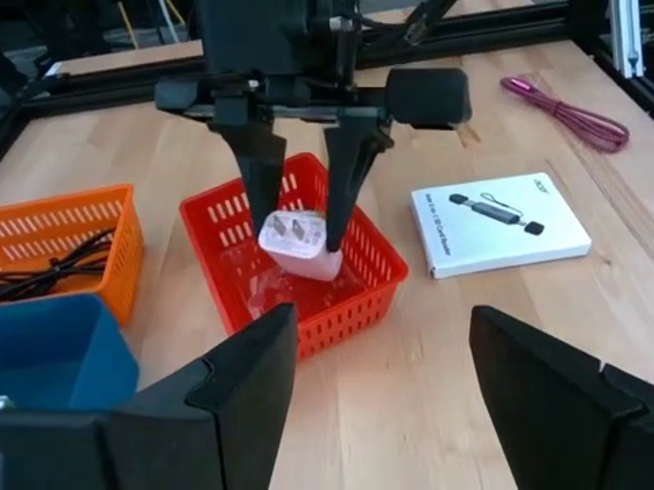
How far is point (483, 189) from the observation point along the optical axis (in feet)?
1.20

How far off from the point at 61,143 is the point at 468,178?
47.9 centimetres

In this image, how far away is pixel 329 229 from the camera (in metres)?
0.27

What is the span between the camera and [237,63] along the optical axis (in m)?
0.21

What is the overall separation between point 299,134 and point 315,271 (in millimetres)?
246

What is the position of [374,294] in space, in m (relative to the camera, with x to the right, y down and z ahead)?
(0.029, 0.030, 0.270)

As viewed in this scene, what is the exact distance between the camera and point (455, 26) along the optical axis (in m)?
0.59

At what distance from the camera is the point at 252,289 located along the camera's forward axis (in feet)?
1.13

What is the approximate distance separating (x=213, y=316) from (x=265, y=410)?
26.8cm

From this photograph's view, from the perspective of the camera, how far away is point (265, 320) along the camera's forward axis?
0.09 metres

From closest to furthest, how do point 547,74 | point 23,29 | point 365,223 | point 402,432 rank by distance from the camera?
1. point 402,432
2. point 365,223
3. point 547,74
4. point 23,29

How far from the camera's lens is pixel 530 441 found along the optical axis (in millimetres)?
77

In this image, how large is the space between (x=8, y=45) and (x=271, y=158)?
314.3 cm

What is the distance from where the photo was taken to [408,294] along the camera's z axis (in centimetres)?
32.4

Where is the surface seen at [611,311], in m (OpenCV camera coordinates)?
(0.192, 0.045, 0.292)

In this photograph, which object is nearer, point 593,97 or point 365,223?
point 365,223

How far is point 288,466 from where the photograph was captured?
0.25m

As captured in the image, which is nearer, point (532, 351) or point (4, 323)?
point (532, 351)

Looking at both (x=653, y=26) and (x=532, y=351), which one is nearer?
(x=532, y=351)

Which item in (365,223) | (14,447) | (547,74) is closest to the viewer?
(14,447)

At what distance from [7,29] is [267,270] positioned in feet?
10.05

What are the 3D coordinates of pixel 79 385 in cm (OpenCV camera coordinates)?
(-13.0, 7.4, 23.2)

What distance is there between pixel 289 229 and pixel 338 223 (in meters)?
0.03
